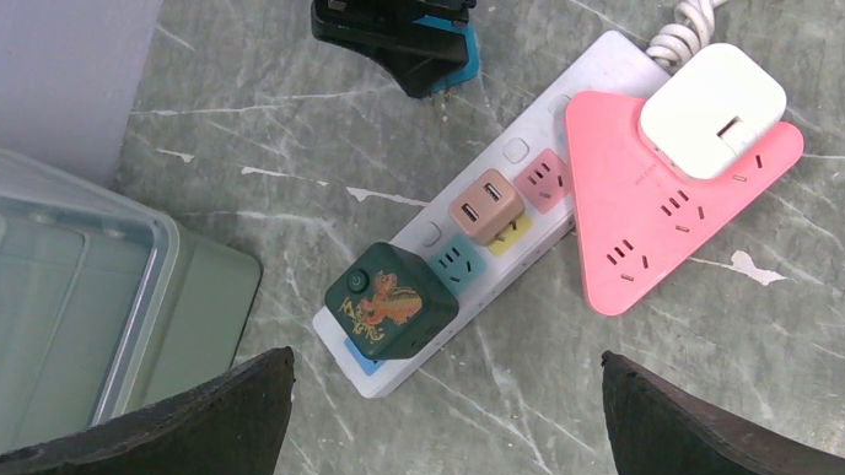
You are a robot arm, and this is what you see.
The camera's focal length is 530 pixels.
Would the dark green cube near (391,303) need to move right to be level horizontally with the gripper, the gripper staying put?
yes
Horizontally in the photo, is the path from the dark green cube near (391,303) to the grey-white adapter plug to the right or to the left?
right
Down or up in the picture: which way must the grey-white adapter plug go to end up at the dark green cube near (391,303)?
down
After a forward step of 0.085 metres, would the gripper's fingertips sit short of the grey-white adapter plug?
yes
